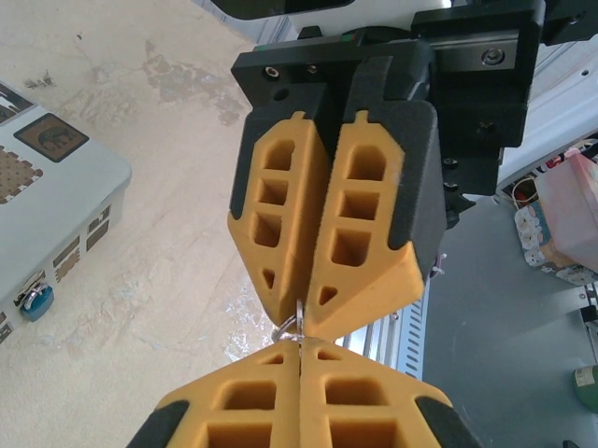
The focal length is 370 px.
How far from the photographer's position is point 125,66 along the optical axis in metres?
0.481

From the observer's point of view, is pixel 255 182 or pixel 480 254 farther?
pixel 480 254

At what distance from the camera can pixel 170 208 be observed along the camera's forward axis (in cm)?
41.1

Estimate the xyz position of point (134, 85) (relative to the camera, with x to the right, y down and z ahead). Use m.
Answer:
(-0.210, -0.178, 0.472)

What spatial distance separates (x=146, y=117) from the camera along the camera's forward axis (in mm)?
456

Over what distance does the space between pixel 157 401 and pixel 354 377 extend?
1.004 feet

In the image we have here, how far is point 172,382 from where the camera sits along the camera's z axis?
328 millimetres

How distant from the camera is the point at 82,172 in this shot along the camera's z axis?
0.972 feet

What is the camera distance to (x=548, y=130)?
36.3 cm

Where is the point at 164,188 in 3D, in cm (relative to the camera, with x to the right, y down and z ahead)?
(-15.1, -3.9, 42.0)

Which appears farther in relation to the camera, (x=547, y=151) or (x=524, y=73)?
(x=547, y=151)

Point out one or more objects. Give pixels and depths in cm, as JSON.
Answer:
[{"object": "padlock", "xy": [36, 301], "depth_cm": 27.9}, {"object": "small metal key", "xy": [291, 327], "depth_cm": 10.8}]

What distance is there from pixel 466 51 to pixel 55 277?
33.4cm

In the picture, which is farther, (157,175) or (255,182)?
(157,175)

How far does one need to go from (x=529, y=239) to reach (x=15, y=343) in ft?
2.622

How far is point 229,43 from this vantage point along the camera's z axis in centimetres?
60.7

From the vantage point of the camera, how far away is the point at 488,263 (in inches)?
25.15

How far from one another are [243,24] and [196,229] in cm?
46.9
